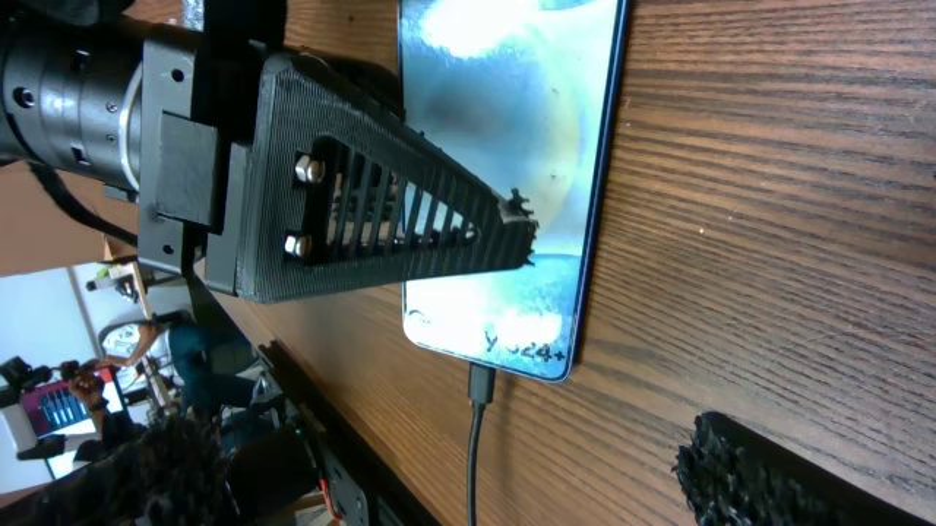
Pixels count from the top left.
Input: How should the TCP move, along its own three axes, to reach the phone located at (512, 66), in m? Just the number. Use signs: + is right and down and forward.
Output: (0.017, -0.064, 0.117)
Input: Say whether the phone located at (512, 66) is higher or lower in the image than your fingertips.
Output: Higher.
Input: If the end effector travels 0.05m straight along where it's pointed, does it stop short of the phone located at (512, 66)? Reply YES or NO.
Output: YES.
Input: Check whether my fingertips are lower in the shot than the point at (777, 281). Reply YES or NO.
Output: YES.
